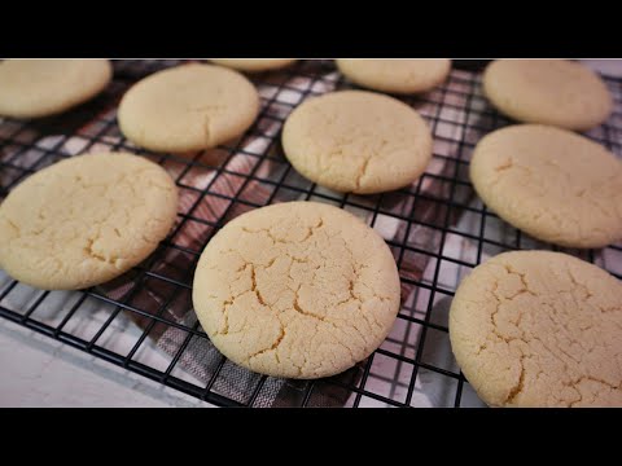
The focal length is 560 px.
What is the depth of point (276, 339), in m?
0.191
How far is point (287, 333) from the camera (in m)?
0.192
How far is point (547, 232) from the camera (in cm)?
23.1
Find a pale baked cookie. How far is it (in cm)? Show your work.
Location: (297, 290)
Opposite edges: (193, 290), (398, 290)
Apparent size = 398 - 193 = 205 px
Actual size ≈ 7.4 cm
Depth = focal length · actual size / apparent size = 560 · 7.4 / 205 = 20.2 cm
